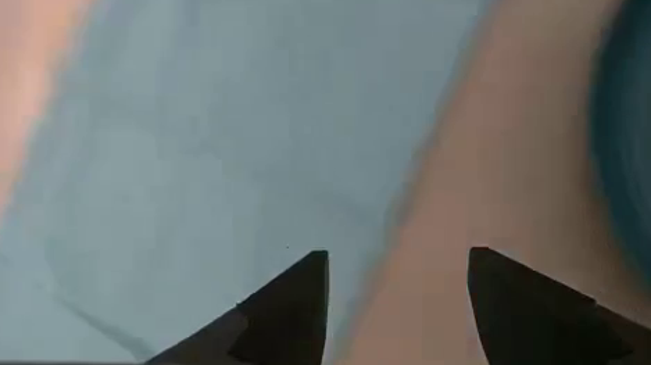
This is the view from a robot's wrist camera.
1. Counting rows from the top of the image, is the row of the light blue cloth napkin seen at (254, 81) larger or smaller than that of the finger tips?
smaller
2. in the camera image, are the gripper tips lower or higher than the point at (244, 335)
higher
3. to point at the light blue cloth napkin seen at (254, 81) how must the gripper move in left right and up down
6.4 centimeters left / 3.0 centimeters up
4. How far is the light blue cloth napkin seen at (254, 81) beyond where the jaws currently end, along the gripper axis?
14.1 centimeters
